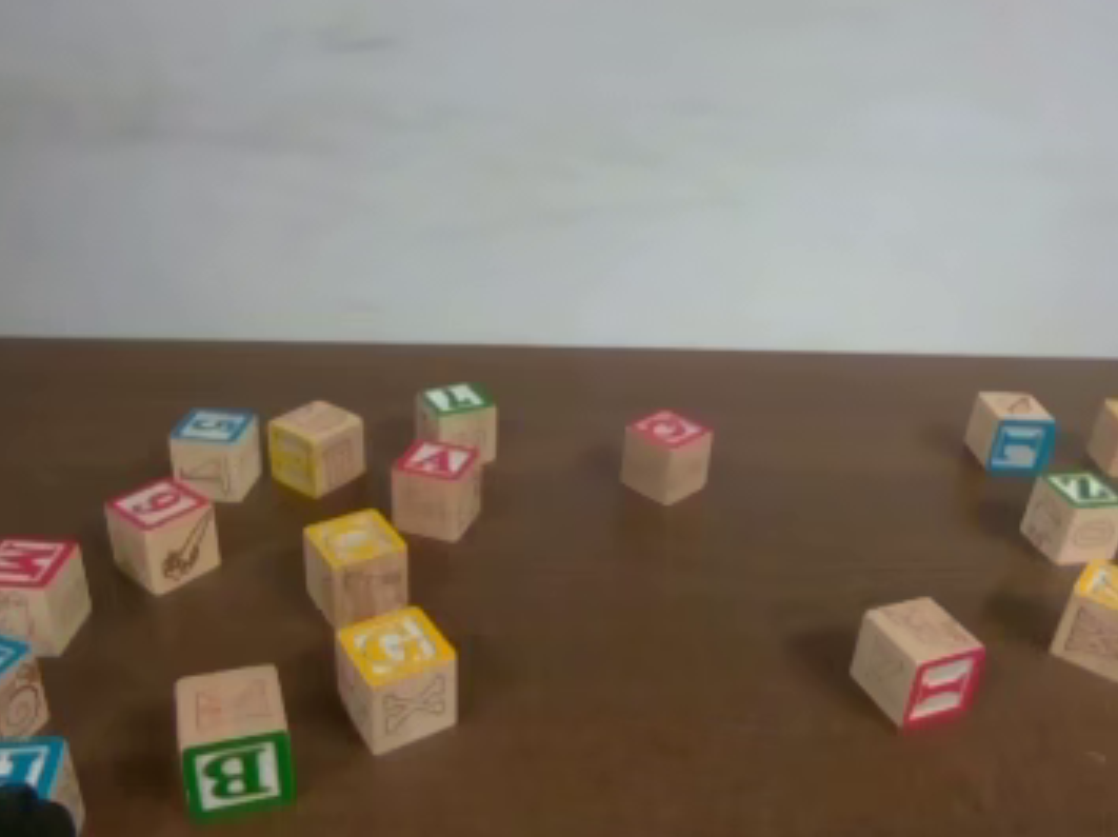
Input: What is the depth value of the wooden cube located at 914,671?
Output: 346 mm.
Input: Do you know how wide the block located at 396,655 is?
Output: 41 mm.
Input: Would you mind estimating how wide the wooden cube located at 914,671 is?
Output: 48 mm.
Input: Tell me the distance between the block located at 396,655 and the wooden cube located at 914,671.
Output: 173 mm.
Input: i need the depth for the block located at 396,655
Output: 330 mm.
